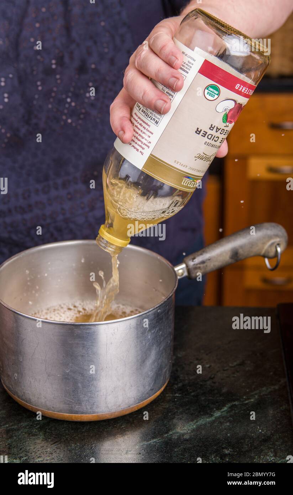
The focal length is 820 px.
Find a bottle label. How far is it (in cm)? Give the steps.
Location: (188, 121)
Edge pixels: (149, 175), (228, 66)
Span in pixels = √((228 − 149)² + (175 − 66)²) = 135 px
Real span ≈ 12.9 cm
Depth = focal length × real span / span in pixels = 820 × 12.9 / 135 = 78.4 cm
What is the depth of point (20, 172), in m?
1.119
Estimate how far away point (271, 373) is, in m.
0.955
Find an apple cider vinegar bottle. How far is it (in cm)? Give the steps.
Location: (181, 129)
Edge pixels: (106, 248), (239, 32)
Span in pixels = √((239 − 106)² + (248 − 32)²) = 254 px
Real span ≈ 25.1 cm
Depth = focal length × real span / span in pixels = 820 × 25.1 / 254 = 81.0 cm
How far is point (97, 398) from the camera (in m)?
0.843
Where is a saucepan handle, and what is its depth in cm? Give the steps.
Location: (237, 249)
Edge pixels: (176, 269), (286, 233)
Span in pixels = √((286 − 176)² + (269 − 233)²) = 116 px
Real span ≈ 13.9 cm
Depth = focal length × real span / span in pixels = 820 × 13.9 / 116 = 98.3 cm
